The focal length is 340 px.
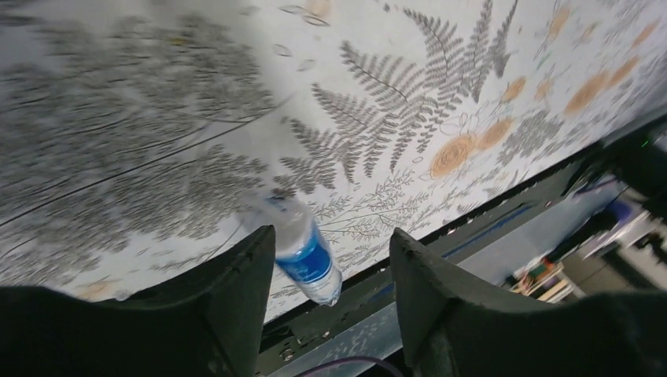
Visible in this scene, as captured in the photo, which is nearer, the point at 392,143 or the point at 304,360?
the point at 392,143

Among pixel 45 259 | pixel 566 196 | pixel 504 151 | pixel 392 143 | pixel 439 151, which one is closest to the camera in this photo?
pixel 45 259

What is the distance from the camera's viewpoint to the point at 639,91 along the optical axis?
0.348 m

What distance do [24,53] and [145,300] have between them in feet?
0.239

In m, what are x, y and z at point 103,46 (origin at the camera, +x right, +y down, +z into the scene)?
(-0.064, -0.040, 0.093)

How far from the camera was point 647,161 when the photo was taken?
0.441 metres

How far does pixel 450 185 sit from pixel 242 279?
0.716 ft

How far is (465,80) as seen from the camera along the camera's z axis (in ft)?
0.611

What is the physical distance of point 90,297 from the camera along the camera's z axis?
0.160 metres

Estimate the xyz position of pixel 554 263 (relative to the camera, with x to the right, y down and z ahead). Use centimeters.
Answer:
(63.4, 20.7, 97.0)

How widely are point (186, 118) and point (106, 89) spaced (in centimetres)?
2.5

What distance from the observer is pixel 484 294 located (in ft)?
0.246

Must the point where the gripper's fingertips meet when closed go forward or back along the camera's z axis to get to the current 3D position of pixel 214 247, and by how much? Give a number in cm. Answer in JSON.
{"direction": "forward", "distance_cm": 3.2}

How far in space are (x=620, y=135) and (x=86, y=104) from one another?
21.66 inches

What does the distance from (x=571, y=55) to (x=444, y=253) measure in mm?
248

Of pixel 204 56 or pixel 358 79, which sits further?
pixel 358 79

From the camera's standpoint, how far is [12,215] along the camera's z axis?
11.4 cm

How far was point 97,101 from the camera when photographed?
10.2 centimetres

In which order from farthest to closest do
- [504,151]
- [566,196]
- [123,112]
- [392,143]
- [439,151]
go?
[566,196]
[504,151]
[439,151]
[392,143]
[123,112]

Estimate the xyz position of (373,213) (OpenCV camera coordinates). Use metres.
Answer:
(0.027, 0.015, 0.244)

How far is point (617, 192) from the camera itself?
775mm

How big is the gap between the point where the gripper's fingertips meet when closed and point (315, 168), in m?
0.042

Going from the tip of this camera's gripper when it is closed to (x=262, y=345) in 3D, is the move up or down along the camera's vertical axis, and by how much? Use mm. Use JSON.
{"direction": "down", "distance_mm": 122}

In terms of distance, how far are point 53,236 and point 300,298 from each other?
193 mm

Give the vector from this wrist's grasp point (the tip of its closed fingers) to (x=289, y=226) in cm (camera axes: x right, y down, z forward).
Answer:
(-2.0, -0.2, 1.3)

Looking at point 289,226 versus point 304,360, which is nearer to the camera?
point 289,226

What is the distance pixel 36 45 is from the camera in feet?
0.281
